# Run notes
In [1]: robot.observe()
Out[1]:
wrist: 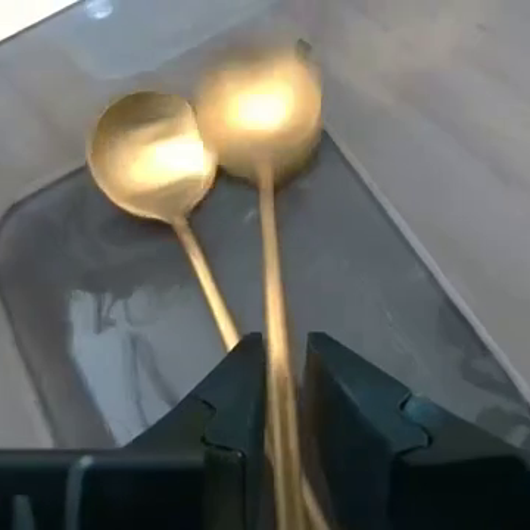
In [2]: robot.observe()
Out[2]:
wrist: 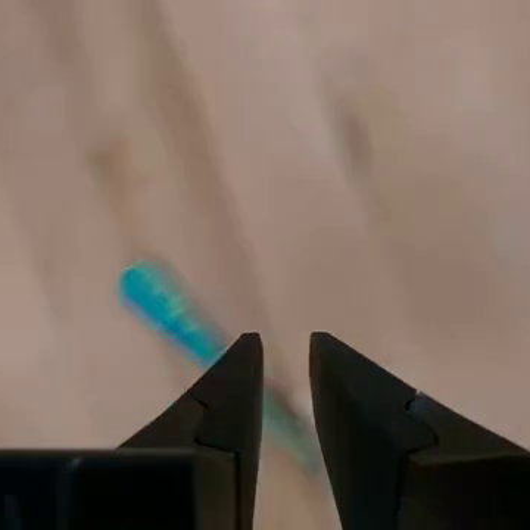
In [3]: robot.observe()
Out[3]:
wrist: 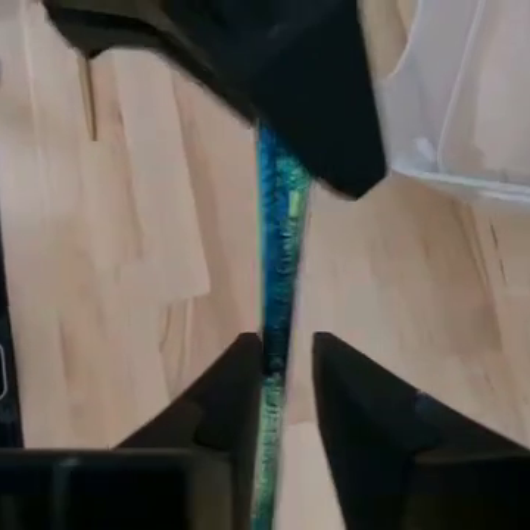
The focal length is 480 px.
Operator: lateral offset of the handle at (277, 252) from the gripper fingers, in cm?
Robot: Left: 0.4 centimeters
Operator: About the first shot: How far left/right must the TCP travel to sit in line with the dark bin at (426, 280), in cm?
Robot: Right: 4.3 centimeters
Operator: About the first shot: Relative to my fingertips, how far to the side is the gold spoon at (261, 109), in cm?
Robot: Left: 0.6 centimeters
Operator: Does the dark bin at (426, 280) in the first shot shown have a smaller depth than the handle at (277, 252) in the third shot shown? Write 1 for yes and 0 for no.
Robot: 0
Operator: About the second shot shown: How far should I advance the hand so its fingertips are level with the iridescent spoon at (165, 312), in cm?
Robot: Around 6.7 centimeters
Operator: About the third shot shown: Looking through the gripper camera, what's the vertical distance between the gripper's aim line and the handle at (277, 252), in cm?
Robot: Up: 2.1 centimeters
